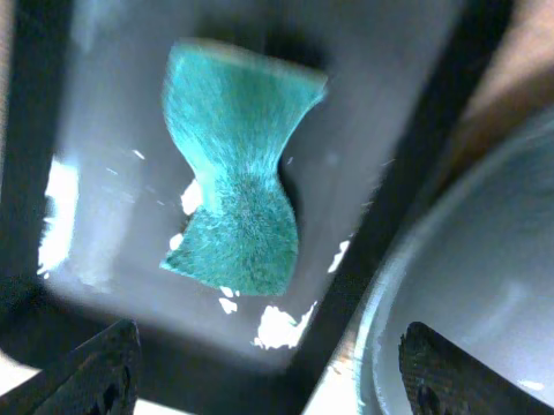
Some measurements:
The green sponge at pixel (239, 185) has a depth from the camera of 7.1 inches.
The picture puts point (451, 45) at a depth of 7.2 inches.
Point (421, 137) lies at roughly 7.9 inches from the camera.
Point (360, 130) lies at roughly 7.9 inches from the camera.
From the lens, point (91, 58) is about 7.5 inches away.
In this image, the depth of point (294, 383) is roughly 9.8 inches.
